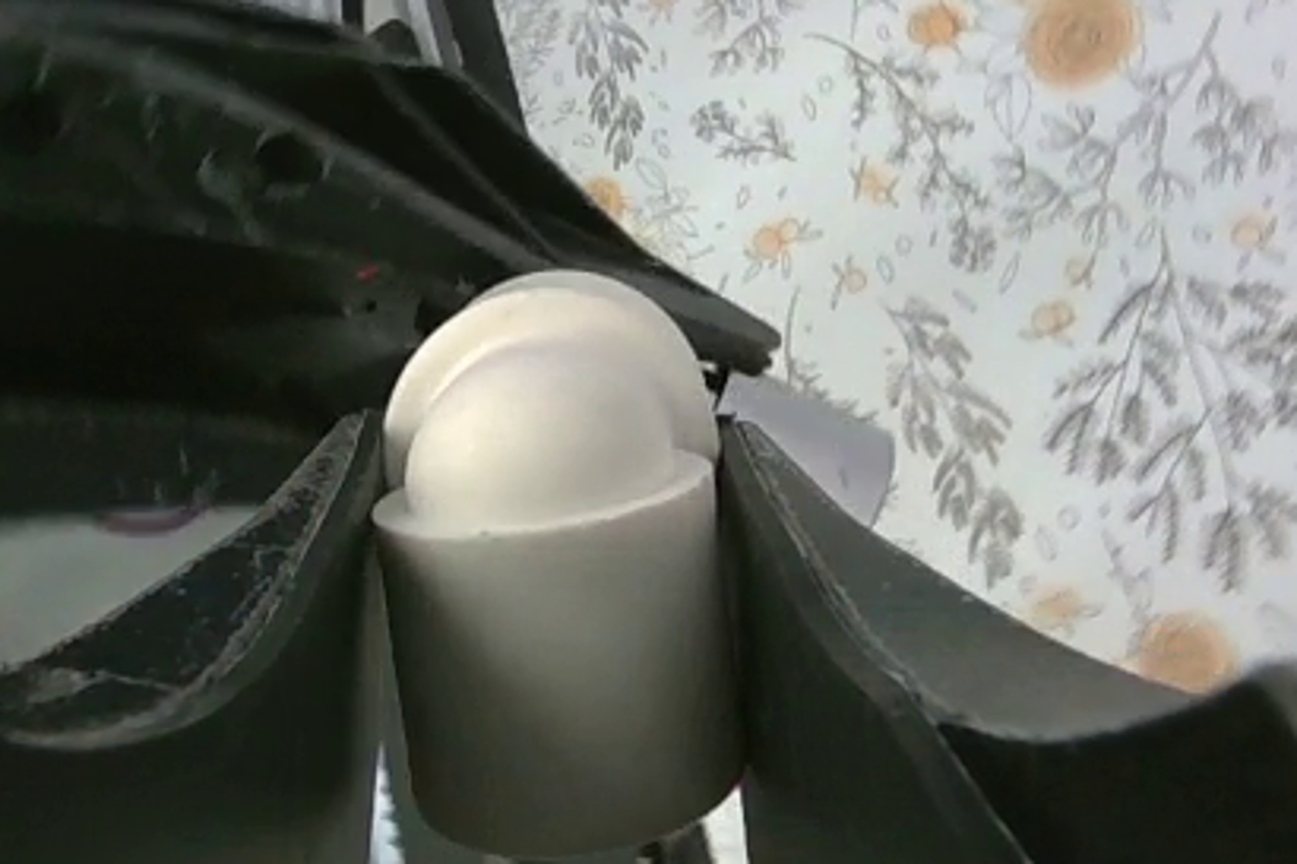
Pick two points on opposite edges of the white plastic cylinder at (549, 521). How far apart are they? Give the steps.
True span ≈ 5.7 cm
Edges: (532, 275), (572, 853)
Apparent span = sqrt((572 - 532)^2 + (853 - 275)^2) = 579 px
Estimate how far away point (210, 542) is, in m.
0.633
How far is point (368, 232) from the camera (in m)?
0.170
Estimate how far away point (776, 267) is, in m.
0.499
